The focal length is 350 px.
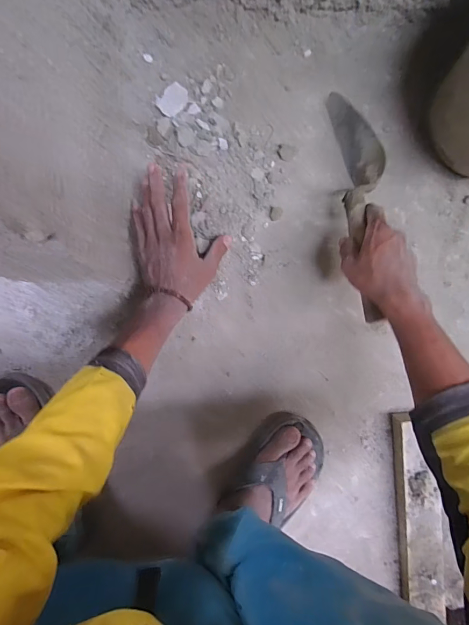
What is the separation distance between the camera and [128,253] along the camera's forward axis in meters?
0.47

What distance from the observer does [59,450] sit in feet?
0.95

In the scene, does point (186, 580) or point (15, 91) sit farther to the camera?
point (186, 580)

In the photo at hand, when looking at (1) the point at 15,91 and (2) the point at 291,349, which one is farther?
(2) the point at 291,349

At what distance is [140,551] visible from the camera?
0.47m

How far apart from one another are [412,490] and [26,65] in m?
0.64

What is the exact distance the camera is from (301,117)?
54.2 cm

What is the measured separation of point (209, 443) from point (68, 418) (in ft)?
0.83

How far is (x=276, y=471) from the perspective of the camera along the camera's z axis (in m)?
0.49

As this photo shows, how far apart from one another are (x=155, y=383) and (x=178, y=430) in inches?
3.10

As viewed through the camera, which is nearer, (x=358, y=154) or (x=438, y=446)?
(x=438, y=446)

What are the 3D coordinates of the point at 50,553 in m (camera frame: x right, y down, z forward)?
(-0.129, 0.169, 0.235)

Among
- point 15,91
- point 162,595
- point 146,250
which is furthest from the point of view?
point 146,250

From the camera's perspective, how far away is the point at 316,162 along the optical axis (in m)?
0.54

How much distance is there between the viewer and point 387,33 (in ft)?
1.79

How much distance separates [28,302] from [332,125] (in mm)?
507

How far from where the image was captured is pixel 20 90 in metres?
0.21

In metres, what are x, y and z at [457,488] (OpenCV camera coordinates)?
(0.198, 0.157, 0.301)

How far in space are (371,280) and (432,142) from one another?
29.6 cm

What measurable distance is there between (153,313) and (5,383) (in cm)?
24.0

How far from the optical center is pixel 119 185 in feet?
1.42

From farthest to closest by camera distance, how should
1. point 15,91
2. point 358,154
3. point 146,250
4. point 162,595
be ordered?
point 358,154 → point 146,250 → point 162,595 → point 15,91

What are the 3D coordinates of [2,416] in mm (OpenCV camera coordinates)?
(-311, 140, 463)
